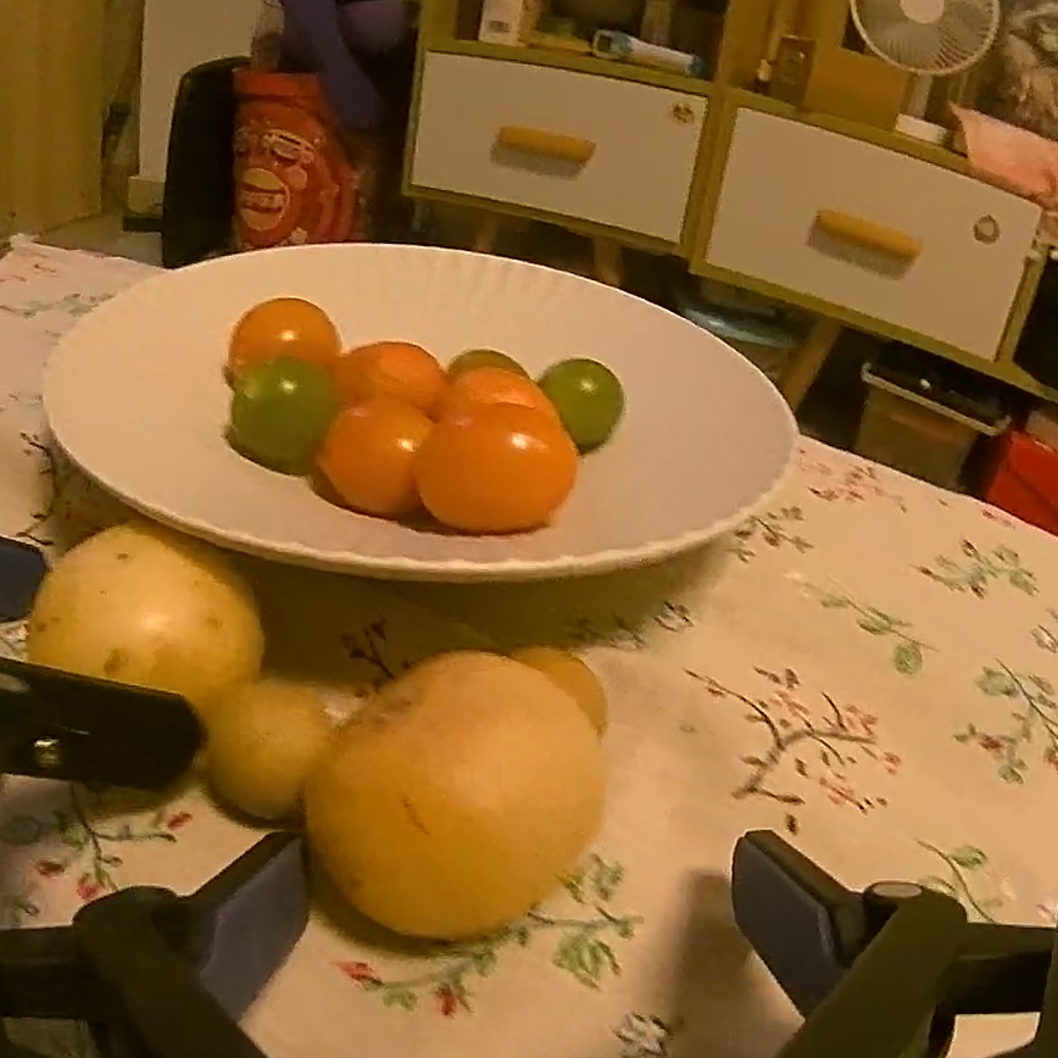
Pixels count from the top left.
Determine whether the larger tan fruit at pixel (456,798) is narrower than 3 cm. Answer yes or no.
No.
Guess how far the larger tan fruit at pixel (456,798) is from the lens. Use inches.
About 5.3 in from the camera.
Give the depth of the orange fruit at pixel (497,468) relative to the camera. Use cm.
That's 20.6 cm.
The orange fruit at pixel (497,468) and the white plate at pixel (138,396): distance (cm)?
It comes to 10.9 cm.
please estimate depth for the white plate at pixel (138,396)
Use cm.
Somewhere near 23.3 cm.
